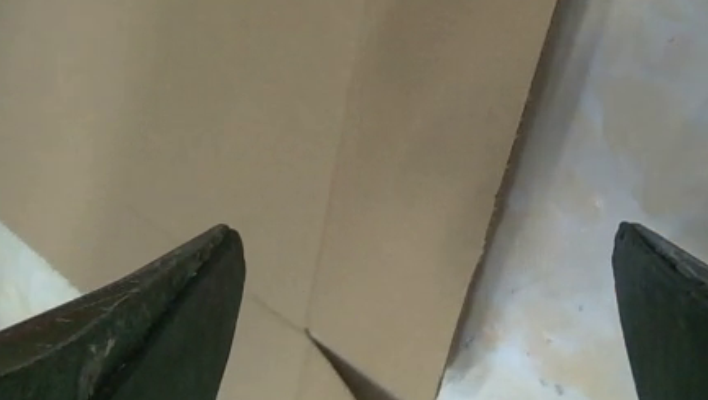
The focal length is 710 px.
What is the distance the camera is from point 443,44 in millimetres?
173

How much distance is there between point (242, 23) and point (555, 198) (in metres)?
0.111

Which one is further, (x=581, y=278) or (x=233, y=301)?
(x=581, y=278)

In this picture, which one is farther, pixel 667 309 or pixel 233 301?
pixel 233 301

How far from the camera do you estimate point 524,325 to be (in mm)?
183

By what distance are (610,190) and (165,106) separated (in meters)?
0.163

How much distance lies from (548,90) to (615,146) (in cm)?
2.0

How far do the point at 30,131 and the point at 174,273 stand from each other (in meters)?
0.245

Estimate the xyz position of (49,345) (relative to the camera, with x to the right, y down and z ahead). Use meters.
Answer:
(-0.035, 0.017, 0.089)

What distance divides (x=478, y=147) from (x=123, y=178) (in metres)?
0.165

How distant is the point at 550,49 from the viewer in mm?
155

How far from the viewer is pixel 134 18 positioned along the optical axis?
0.837 ft

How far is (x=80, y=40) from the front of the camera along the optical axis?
28.1cm

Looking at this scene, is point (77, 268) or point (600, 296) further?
point (77, 268)

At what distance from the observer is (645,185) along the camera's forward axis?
149 millimetres

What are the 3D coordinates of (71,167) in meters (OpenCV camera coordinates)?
(-0.117, -0.015, 0.313)

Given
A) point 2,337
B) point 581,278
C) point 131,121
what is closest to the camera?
point 2,337

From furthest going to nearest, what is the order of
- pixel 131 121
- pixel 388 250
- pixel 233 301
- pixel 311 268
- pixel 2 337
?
1. pixel 131 121
2. pixel 311 268
3. pixel 388 250
4. pixel 233 301
5. pixel 2 337

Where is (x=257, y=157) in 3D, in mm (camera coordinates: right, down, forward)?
(-30, -14, 232)

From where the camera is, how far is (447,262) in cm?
19.1

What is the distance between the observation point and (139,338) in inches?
4.03

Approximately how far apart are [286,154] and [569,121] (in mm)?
95

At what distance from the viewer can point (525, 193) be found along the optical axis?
0.171 metres
